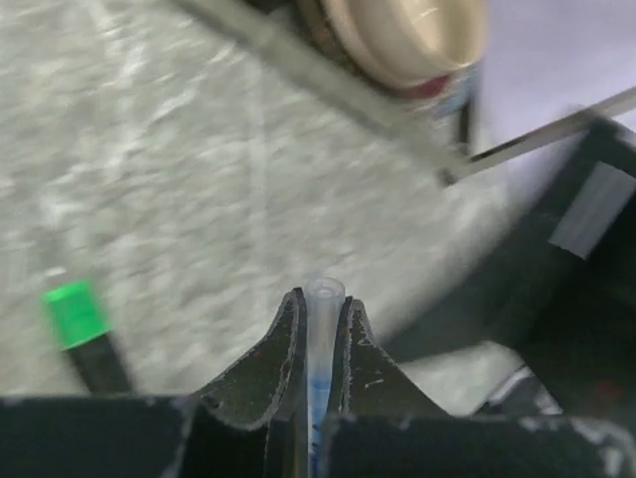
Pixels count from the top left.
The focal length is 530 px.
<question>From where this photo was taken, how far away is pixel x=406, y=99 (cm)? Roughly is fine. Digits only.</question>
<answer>51</answer>
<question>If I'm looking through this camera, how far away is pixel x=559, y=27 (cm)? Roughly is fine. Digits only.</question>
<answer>67</answer>
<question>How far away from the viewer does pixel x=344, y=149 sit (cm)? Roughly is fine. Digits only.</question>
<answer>50</answer>
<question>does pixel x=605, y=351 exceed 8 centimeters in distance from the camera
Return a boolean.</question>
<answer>true</answer>
